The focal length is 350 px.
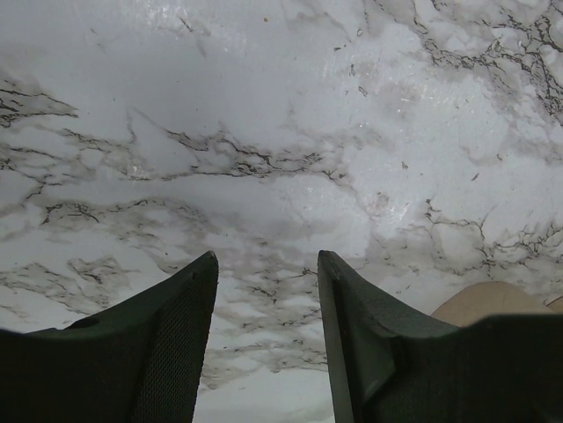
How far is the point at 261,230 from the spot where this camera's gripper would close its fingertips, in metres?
0.056

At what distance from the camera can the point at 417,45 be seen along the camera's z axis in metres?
0.181

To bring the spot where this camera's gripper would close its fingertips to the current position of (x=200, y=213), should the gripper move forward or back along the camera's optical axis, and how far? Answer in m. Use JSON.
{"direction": "forward", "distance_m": 0.041}

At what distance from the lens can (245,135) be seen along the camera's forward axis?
0.179 m

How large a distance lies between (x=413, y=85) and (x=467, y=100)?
0.038m

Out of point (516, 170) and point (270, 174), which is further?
point (516, 170)

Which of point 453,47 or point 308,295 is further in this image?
point 308,295

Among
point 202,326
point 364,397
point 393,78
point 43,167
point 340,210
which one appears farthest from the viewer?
point 340,210

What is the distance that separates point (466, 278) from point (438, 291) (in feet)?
0.080

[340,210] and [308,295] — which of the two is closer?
[340,210]

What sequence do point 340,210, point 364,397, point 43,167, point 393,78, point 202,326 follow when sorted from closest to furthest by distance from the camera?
point 364,397 < point 202,326 < point 43,167 < point 393,78 < point 340,210

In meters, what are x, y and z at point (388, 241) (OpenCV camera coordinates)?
(0.069, 0.017, 0.229)

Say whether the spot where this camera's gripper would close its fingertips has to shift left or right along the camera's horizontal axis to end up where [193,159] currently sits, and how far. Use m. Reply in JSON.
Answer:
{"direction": "left", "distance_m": 0.040}

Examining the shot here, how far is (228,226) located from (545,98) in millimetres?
212

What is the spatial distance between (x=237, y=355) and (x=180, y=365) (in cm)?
15.7

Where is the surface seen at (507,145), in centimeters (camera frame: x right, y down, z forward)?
(14.4, -4.5, 22.1)

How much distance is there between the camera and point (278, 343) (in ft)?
0.797

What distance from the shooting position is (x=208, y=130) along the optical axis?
17.4 cm

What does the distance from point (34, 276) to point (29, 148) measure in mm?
70

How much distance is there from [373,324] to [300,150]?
0.433 feet

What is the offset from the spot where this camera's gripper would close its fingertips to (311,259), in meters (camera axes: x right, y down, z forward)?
(0.025, 0.009, 0.071)

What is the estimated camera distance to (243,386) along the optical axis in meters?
0.253

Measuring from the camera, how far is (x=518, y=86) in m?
0.206

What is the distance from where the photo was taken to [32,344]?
4.1 centimetres

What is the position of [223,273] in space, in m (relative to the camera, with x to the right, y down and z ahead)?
(-0.037, 0.035, 0.209)

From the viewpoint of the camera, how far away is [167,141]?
171 mm

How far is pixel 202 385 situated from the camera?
0.243m
